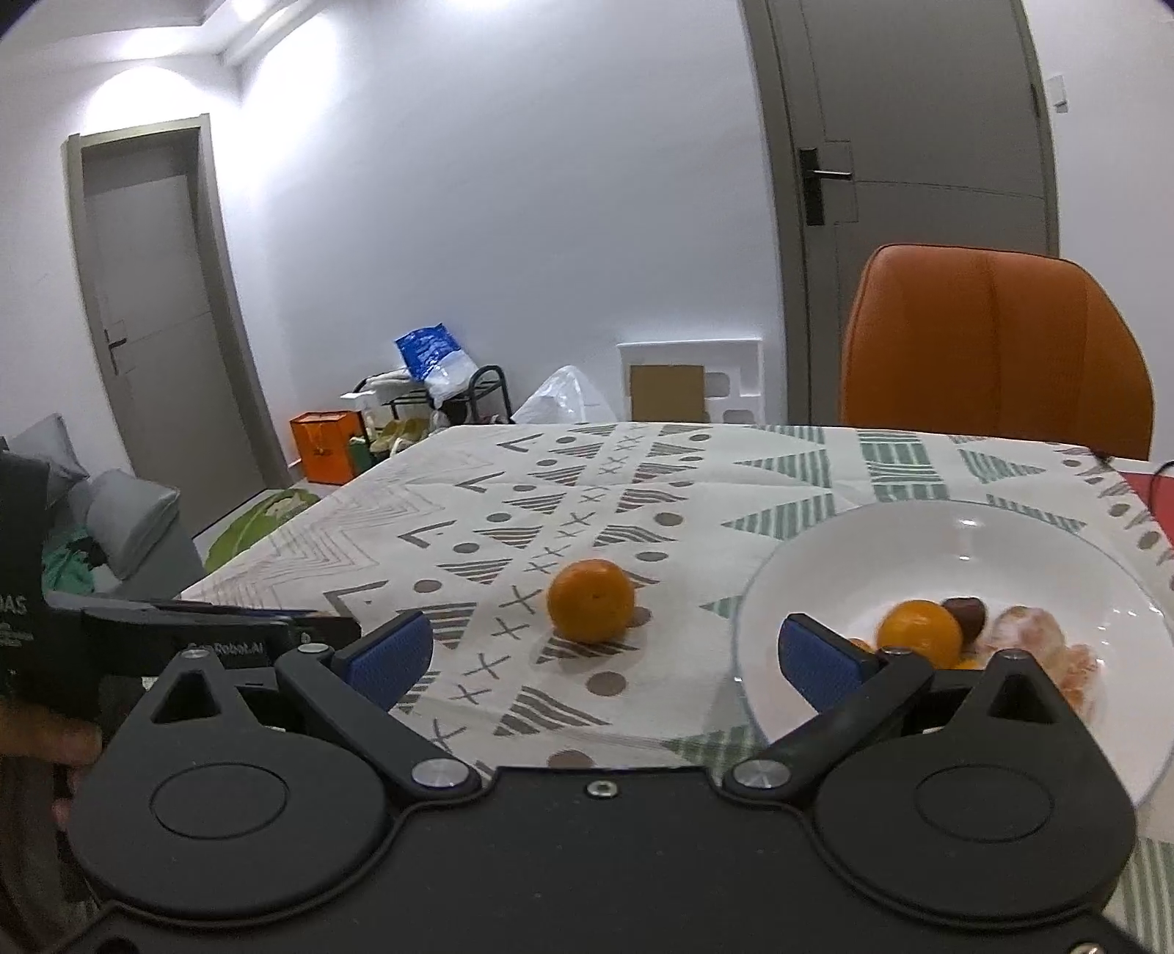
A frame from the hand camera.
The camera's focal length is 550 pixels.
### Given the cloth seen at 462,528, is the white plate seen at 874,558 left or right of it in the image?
Right.

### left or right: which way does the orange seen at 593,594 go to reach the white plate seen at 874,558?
Right.

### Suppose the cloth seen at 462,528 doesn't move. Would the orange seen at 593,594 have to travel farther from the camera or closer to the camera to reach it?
Farther.

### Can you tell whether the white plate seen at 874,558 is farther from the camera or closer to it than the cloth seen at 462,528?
Closer.

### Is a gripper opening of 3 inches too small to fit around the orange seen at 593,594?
Nope.

